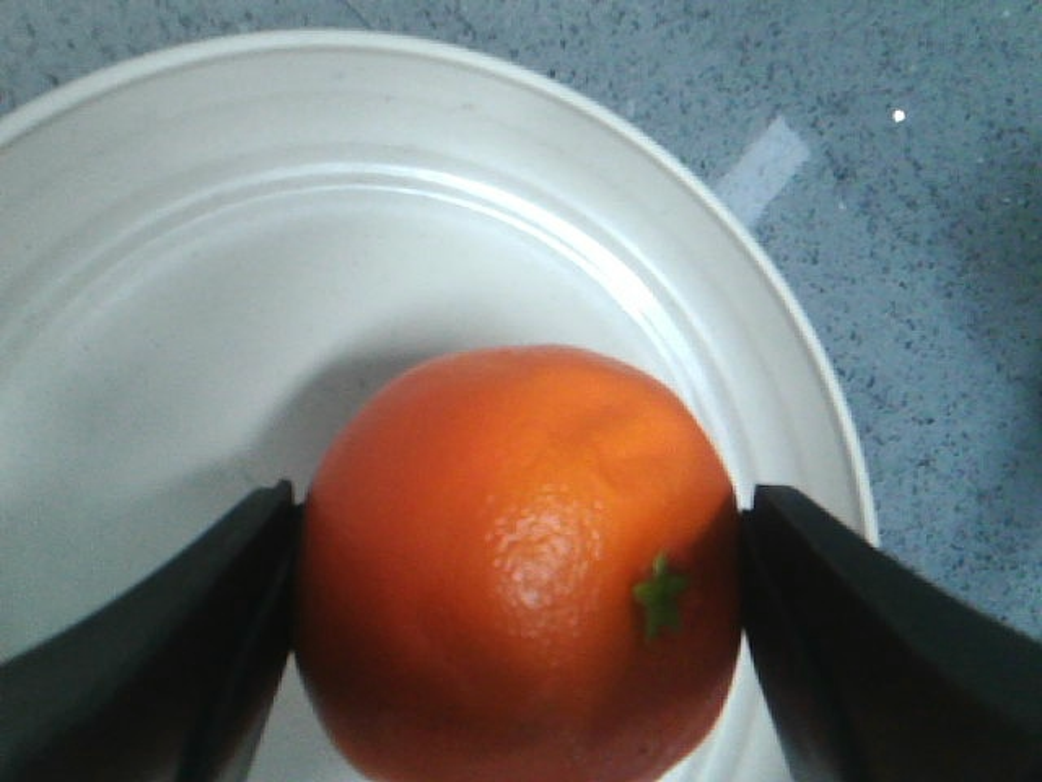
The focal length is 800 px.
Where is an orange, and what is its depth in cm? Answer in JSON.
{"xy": [518, 606], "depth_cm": 9.2}
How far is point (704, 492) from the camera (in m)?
0.109
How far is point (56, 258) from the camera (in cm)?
15.0
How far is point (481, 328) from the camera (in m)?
0.181
